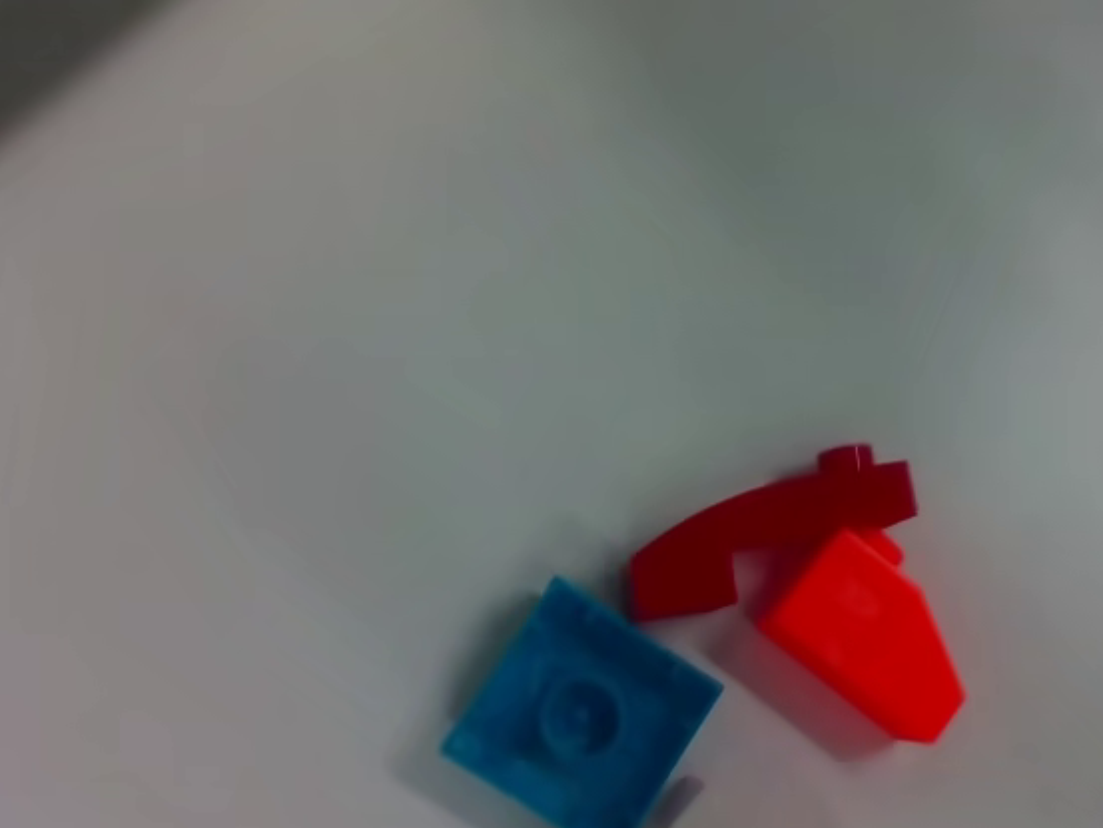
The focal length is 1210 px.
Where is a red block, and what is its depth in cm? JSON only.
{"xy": [858, 623], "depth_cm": 18.9}
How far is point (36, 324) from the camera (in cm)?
19.4
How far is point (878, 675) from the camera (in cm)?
18.8
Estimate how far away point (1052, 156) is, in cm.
21.8
